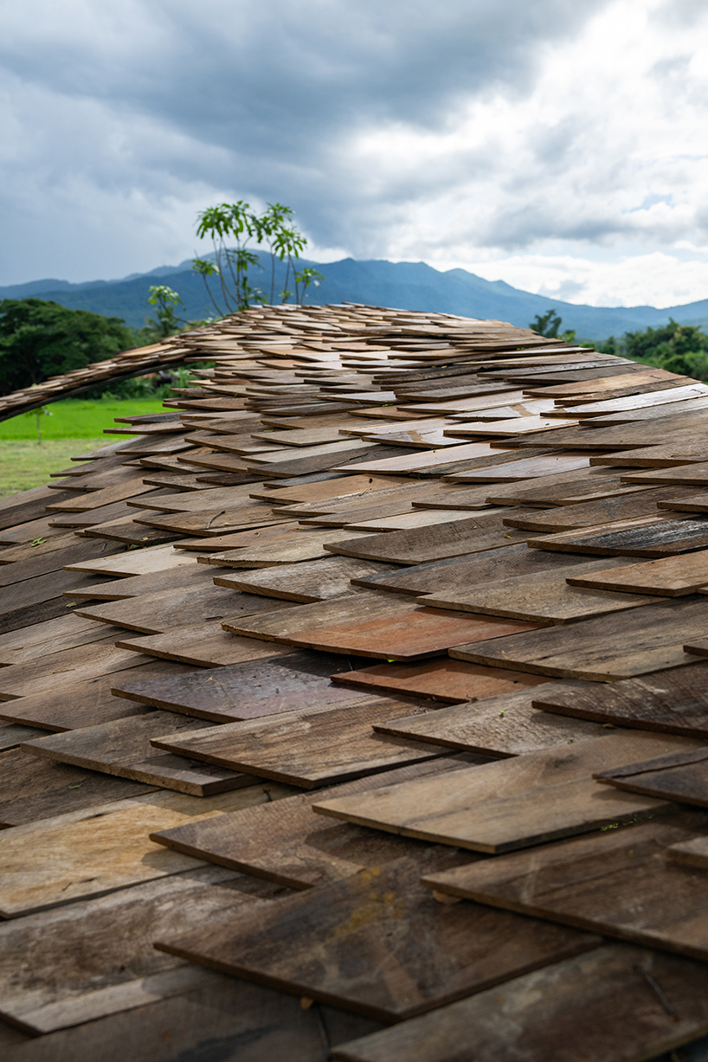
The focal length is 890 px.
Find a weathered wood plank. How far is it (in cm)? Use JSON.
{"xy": [376, 944], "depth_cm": 46.7}
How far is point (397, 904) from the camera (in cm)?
48.7
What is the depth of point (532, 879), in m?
0.475
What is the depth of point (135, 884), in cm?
55.7
